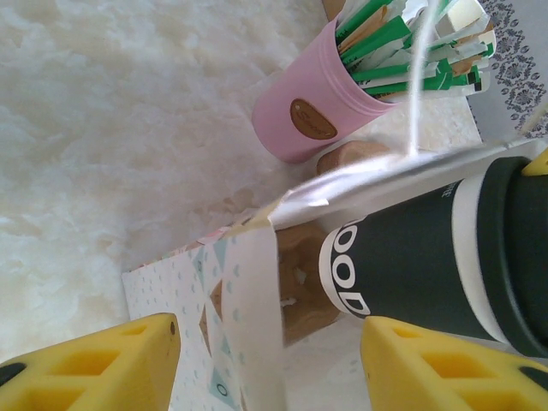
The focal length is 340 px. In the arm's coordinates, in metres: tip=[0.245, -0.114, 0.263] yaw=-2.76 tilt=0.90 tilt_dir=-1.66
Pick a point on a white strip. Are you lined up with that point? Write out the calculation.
White strip: pixel (467, 196)
Spot straight below the gripper: (129, 321)
Offset right in the picture ≈ 0.092 m
Offset up in the picture ≈ 0.055 m
Picture right, in the arm's axes = (cos(yaw), sin(yaw)) = (cos(-2.76), sin(-2.76)) = (-0.928, -0.372)
Picture up, in the arm's axes = (-sin(yaw), cos(yaw)) = (0.372, -0.928)
Move = offset right · picture right + offset up · picture up = 0.092 · (-0.928, -0.372) + 0.055 · (0.372, -0.928) = (-0.065, -0.085) m
New position = tip + move = (0.245, -0.114) + (-0.065, -0.085) = (0.180, -0.199) m
Distance to move = √((-0.065)² + (-0.085)²) = 0.107 m
Lined up (within 0.02 m)? 0.107 ≥ 0.02, so no
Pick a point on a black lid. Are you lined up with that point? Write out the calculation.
Black lid: pixel (515, 282)
Spot straight below the gripper: (129, 321)
Offset right in the picture ≈ 0.097 m
Offset up in the picture ≈ 0.017 m
Picture right, in the arm's axes = (cos(yaw), sin(yaw)) = (cos(-2.76), sin(-2.76)) = (-0.928, -0.372)
Picture up, in the arm's axes = (-sin(yaw), cos(yaw)) = (0.372, -0.928)
Move = offset right · picture right + offset up · picture up = 0.097 · (-0.928, -0.372) + 0.017 · (0.372, -0.928) = (-0.084, -0.052) m
New position = tip + move = (0.245, -0.114) + (-0.084, -0.052) = (0.161, -0.166) m
Distance to move = √((-0.084)² + (-0.052)²) = 0.099 m
Lined up (within 0.02 m)? 0.099 ≥ 0.02, so no
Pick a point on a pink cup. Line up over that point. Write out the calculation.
Pink cup: pixel (314, 106)
Spot straight below the gripper: (129, 321)
Offset right in the picture ≈ 0.129 m
Offset up in the picture ≈ 0.204 m
Picture right, in the arm's axes = (cos(yaw), sin(yaw)) = (cos(-2.76), sin(-2.76)) = (-0.928, -0.372)
Picture up, in the arm's axes = (-sin(yaw), cos(yaw)) = (0.372, -0.928)
Move = offset right · picture right + offset up · picture up = 0.129 · (-0.928, -0.372) + 0.204 · (0.372, -0.928) = (-0.044, -0.237) m
New position = tip + move = (0.245, -0.114) + (-0.044, -0.237) = (0.201, -0.351) m
Distance to move = √((-0.044)² + (-0.237)²) = 0.241 m
Lined up before the move (within 0.02 m)? 0.241 ≥ 0.02, so no
